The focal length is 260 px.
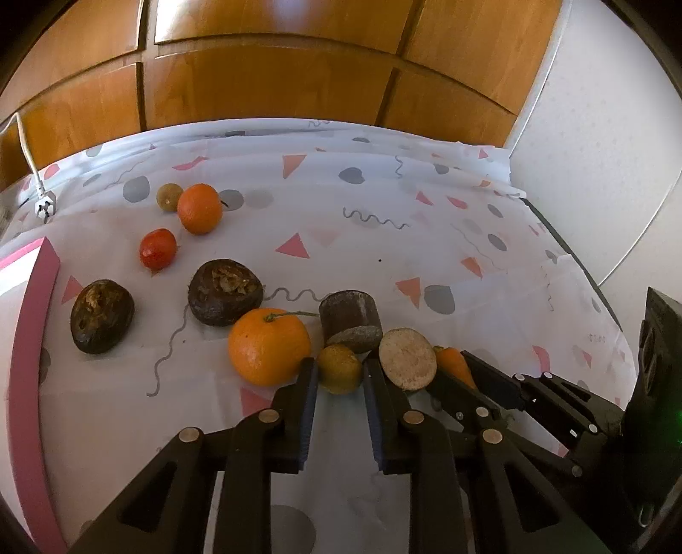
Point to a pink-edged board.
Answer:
(31, 341)

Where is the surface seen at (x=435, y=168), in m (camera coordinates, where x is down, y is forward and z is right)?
(-0.172, 0.302, 0.130)

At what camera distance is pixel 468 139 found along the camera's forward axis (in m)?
0.453

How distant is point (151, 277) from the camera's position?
0.479 feet

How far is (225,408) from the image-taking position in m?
0.113

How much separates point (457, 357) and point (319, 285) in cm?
10.0

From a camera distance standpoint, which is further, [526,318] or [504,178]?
[504,178]

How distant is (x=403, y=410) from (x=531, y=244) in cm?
36.8

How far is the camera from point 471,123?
16.52 inches

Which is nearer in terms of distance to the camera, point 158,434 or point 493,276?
point 158,434

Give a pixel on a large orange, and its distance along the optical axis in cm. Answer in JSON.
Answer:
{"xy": [268, 345], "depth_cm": 10.8}

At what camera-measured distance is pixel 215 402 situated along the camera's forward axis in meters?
0.113

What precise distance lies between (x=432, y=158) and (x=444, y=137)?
0.117 m

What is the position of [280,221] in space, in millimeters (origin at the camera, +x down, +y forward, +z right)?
(-63, 208, -48)

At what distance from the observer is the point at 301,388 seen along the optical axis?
0.305ft

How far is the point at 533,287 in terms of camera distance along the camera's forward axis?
0.239 meters

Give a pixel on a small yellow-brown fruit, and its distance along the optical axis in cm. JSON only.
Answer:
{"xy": [339, 367], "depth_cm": 11.7}

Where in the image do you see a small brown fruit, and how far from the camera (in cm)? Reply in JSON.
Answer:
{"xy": [169, 196], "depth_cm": 18.0}

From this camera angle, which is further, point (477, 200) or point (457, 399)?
point (477, 200)

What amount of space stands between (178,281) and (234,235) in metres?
0.059

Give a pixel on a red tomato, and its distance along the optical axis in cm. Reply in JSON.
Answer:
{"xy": [157, 254], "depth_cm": 14.3}

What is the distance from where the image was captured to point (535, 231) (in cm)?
34.8
